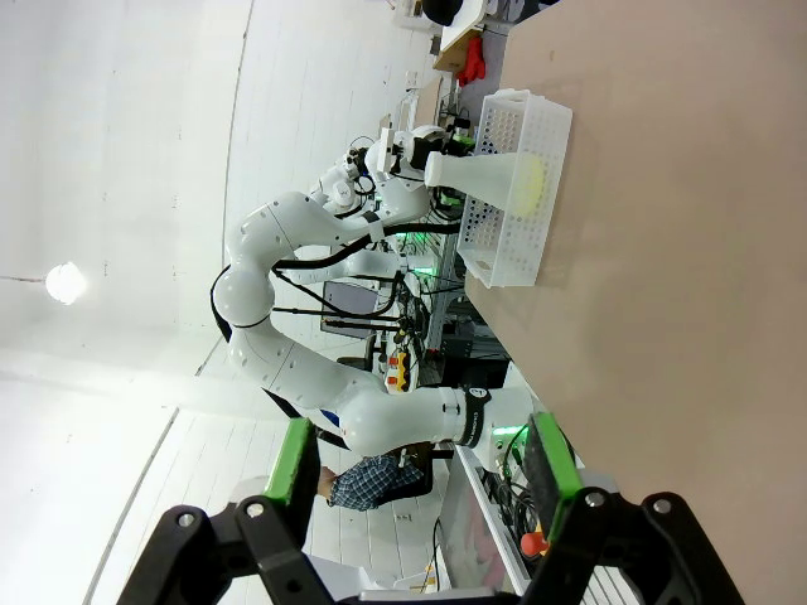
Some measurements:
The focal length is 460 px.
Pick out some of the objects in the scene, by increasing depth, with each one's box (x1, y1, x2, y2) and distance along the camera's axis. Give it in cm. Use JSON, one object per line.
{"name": "white plastic basket", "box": [458, 89, 572, 287], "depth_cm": 62.9}
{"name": "orange object", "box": [521, 532, 549, 557], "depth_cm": 64.3}
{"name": "red cloth", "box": [456, 37, 485, 87], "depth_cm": 402.2}

